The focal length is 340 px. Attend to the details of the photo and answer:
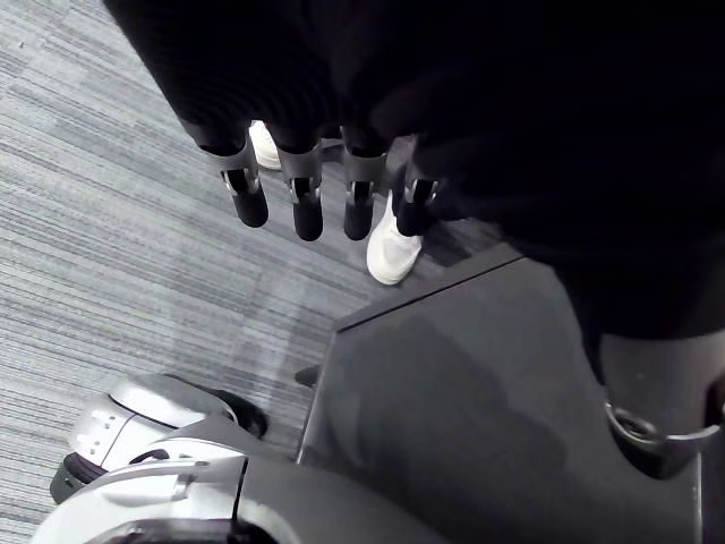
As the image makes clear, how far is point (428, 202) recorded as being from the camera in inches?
5.96

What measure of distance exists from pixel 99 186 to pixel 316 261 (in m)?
0.36

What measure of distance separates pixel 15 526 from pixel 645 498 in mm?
688

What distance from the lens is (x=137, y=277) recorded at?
541mm

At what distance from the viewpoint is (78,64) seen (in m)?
0.56

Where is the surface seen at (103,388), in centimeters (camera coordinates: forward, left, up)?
(50.1, 39.2, -15.7)

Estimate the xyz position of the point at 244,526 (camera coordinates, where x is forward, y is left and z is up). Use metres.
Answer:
(0.128, 0.048, -0.092)

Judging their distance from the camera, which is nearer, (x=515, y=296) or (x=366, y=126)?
(x=366, y=126)

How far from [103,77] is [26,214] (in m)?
0.26

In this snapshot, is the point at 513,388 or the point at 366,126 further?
the point at 513,388

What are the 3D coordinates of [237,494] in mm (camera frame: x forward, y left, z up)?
(137, 54, -85)

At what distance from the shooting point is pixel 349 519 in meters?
0.13

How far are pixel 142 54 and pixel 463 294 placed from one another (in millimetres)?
211

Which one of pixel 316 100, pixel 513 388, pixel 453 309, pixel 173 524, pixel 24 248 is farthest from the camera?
pixel 24 248

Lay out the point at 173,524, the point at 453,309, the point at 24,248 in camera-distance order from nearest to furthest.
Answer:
the point at 173,524, the point at 453,309, the point at 24,248

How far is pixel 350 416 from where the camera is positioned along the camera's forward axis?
326 mm

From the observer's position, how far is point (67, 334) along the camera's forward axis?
49.5 centimetres

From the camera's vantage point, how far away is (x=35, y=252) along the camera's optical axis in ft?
1.63

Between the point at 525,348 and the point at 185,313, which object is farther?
the point at 185,313

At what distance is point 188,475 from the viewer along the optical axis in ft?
0.48

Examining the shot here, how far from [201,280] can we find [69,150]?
0.28 meters

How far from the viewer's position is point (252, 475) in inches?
5.80

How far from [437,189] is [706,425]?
0.11 m
